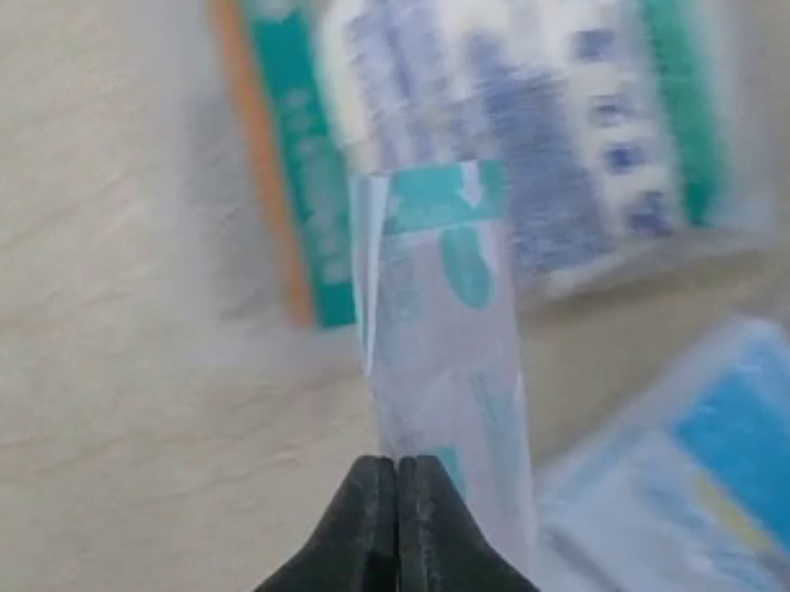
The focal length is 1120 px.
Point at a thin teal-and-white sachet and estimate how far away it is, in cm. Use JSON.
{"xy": [438, 281], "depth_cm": 14.8}
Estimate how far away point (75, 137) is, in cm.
23.5
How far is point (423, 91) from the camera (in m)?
0.202
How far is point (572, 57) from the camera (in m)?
0.191
